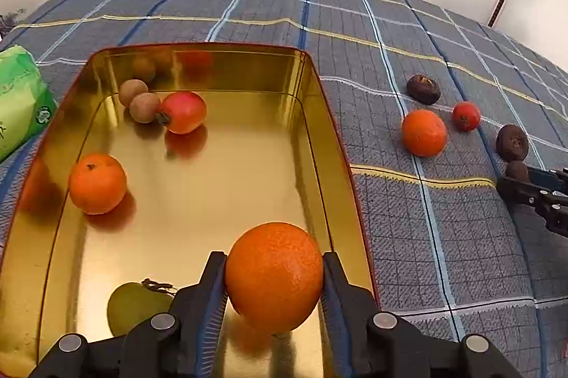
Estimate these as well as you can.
The orange seen at column 275, row 263 is the target; the vertical direction the red fruit seen at column 183, row 110 needs to travel in the image is down.
the depth move for the red fruit seen at column 183, row 110 to reach the orange seen at column 275, row 263, relative to the camera, is closer
Carrying the orange seen at column 275, row 263 to the red fruit seen at column 183, row 110 means a horizontal move to the left in the frame.
